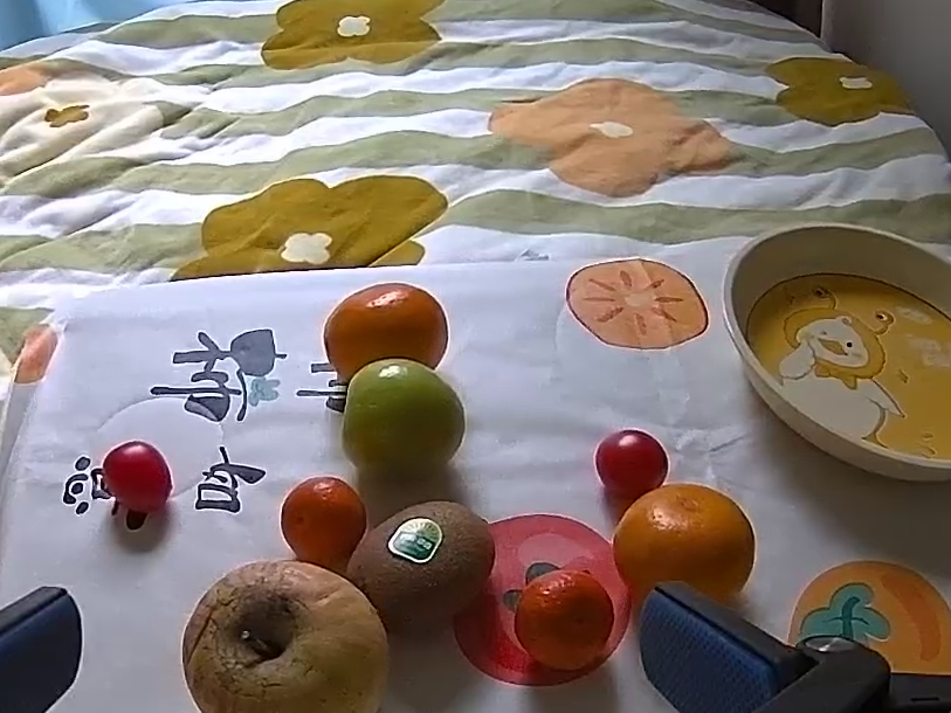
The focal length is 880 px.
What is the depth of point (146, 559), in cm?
38.8
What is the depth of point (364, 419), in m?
0.39
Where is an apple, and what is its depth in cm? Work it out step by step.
Position in the image: (284, 659)
Opposite edges: (183, 659), (388, 659)
Span in the image = 388 − 183 = 205 px
Actual span ≈ 7.3 cm
Depth = focal length × actual span / span in the image = 880 × 7.3 / 205 = 31.3 cm
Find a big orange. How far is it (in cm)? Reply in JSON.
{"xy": [686, 542], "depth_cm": 32.5}
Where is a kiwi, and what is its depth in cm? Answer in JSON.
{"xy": [419, 563], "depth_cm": 33.4}
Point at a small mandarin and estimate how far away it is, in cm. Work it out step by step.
Position in the image: (565, 618)
Opposite edges: (526, 651), (605, 590)
Span in the image = √((605 − 526)² + (651 − 590)²) = 100 px
Actual span ≈ 3.9 cm
Depth = focal length × actual span / span in the image = 880 × 3.9 / 100 = 34.3 cm
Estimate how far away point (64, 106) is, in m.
1.14
